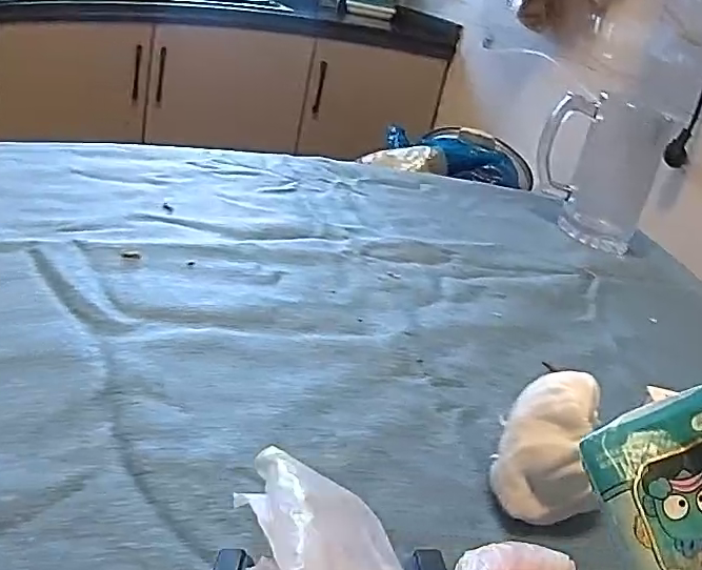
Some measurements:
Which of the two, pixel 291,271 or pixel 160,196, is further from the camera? Pixel 160,196 is deeper.
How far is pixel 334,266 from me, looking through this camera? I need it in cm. That's 43.7 cm.
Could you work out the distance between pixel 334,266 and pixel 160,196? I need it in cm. Approximately 15.5 cm.
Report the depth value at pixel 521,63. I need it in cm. Looks like 125.0 cm.
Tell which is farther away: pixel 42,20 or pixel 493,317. Pixel 42,20, by depth.
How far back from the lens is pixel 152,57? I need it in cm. Approximately 137.6 cm.
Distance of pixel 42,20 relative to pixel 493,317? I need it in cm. Estimated: 130.7 cm.
